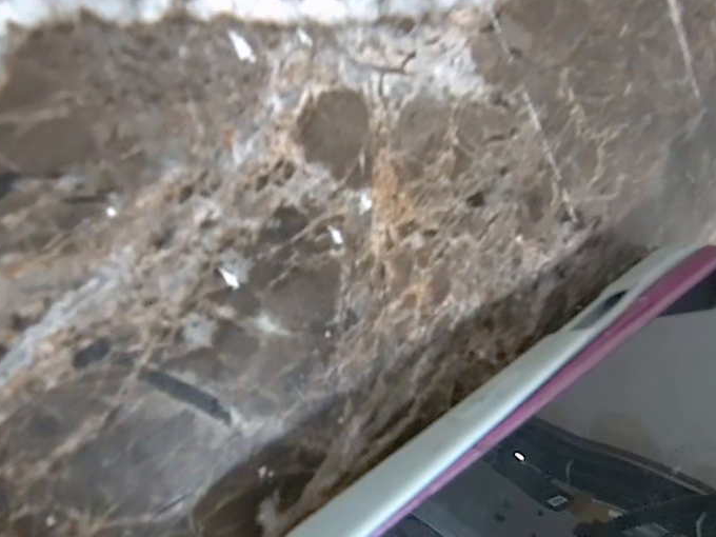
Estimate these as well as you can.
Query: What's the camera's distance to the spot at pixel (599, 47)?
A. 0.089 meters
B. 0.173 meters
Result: B
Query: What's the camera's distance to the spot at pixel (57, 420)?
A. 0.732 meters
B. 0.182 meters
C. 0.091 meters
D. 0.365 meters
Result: C
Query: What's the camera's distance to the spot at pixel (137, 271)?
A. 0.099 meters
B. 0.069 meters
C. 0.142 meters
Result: A
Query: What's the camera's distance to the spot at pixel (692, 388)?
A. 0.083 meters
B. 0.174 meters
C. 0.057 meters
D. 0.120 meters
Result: B
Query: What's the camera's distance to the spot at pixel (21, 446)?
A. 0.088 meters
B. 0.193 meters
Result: A
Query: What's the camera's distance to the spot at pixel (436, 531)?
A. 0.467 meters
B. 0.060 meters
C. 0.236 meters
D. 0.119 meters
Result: D
